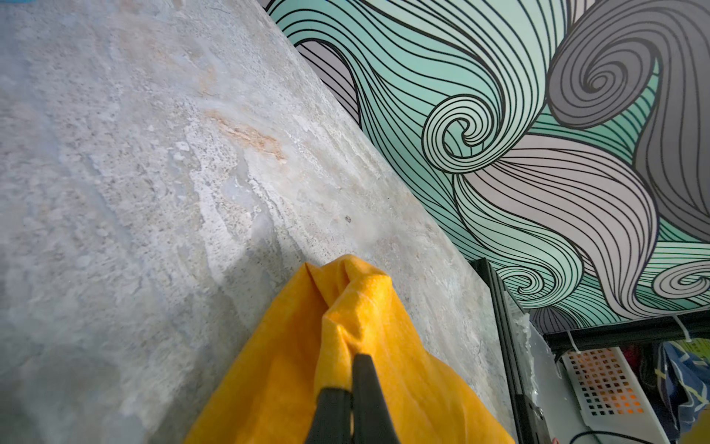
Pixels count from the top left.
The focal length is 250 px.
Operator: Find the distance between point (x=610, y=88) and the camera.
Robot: ~29.1 centimetres
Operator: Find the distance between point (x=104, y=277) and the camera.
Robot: ~9.5 centimetres
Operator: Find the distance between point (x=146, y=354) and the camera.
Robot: ~9.4 centimetres
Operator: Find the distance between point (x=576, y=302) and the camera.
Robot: ~50.0 centimetres
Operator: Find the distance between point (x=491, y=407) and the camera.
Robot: ~26.9 centimetres
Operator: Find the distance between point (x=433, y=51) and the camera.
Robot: ~30.7 centimetres
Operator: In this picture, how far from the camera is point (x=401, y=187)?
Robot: ~32.6 centimetres
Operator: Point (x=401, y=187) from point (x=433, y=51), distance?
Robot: ~16.1 centimetres
